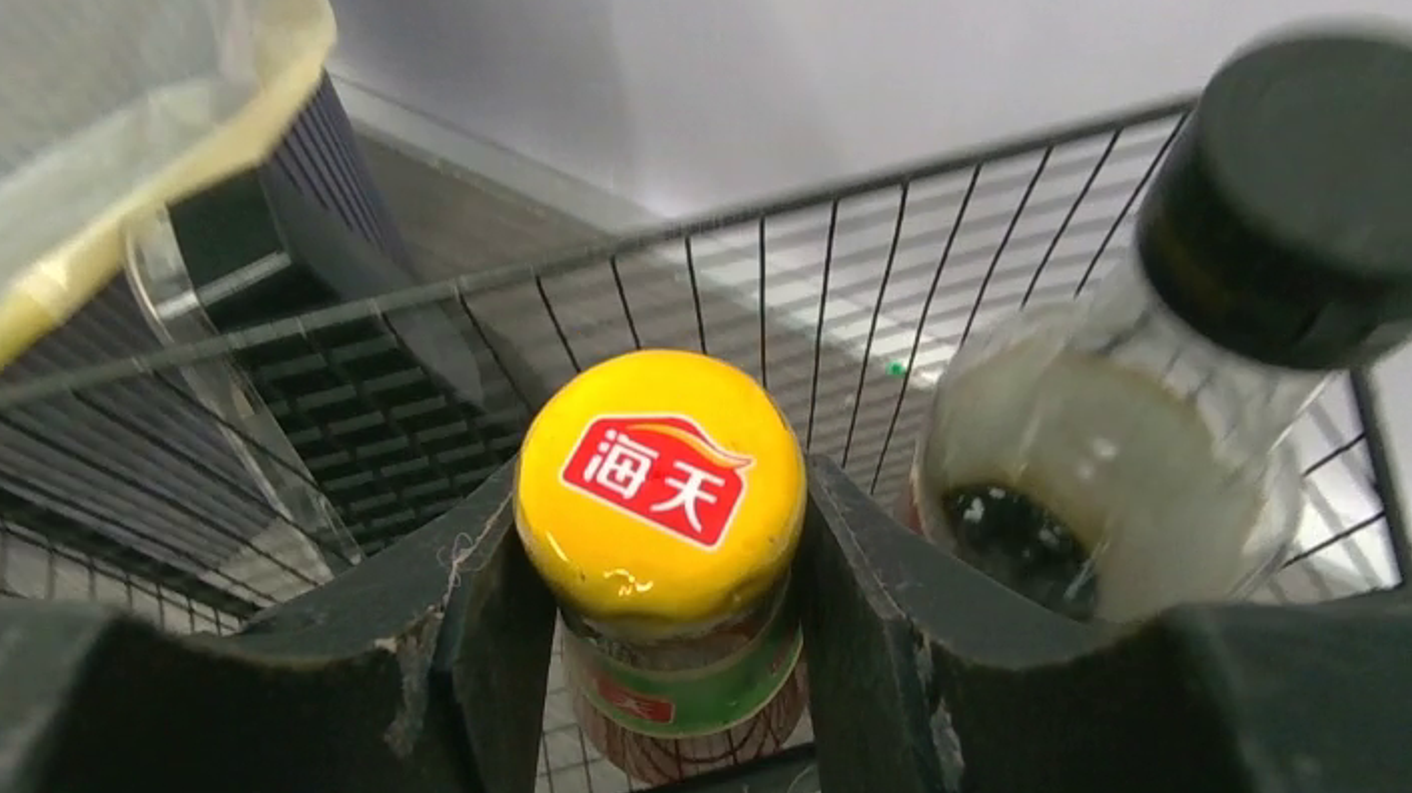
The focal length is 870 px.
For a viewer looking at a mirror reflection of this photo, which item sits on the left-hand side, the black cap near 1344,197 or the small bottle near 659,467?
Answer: the black cap
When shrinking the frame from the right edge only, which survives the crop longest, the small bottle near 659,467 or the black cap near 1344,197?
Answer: the small bottle
